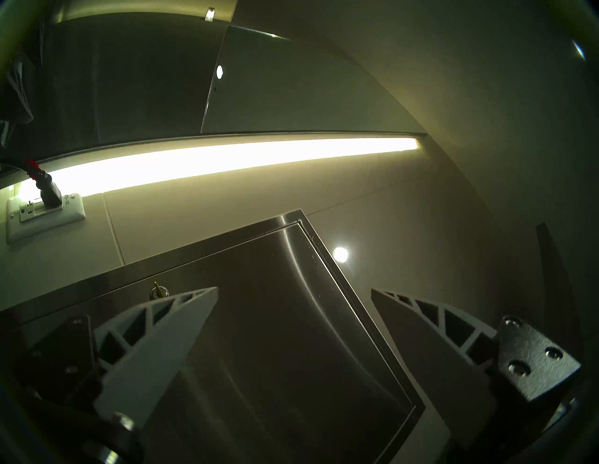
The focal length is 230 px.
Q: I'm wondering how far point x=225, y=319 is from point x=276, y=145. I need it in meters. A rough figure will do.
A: 0.37 m
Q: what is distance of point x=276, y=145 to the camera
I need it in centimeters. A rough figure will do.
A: 49 cm
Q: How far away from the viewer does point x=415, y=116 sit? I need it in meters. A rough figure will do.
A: 1.27 m
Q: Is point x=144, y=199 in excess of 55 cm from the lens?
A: No
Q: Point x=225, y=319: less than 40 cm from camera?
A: Yes
